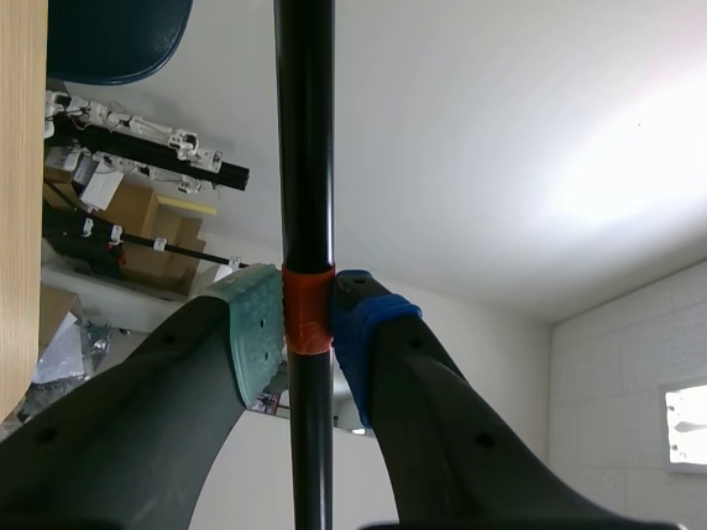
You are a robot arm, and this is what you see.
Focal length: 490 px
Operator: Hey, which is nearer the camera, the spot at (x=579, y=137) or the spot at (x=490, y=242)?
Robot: spot at (x=579, y=137)
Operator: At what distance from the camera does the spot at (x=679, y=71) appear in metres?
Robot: 1.19
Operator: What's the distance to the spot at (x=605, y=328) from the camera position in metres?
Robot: 2.37
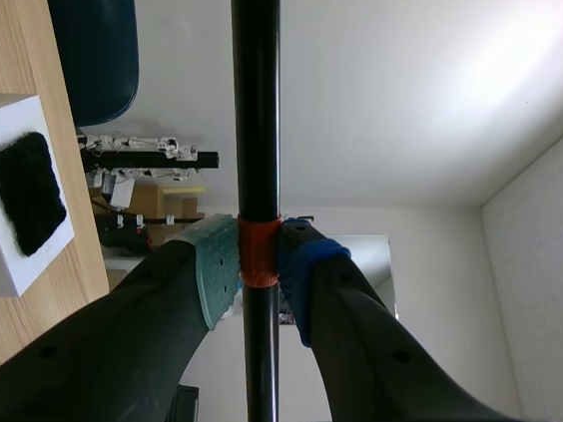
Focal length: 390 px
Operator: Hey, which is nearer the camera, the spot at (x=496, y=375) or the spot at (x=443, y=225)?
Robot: spot at (x=496, y=375)
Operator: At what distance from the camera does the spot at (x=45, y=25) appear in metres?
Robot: 0.52
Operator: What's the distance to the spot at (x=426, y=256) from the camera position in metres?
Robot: 2.72
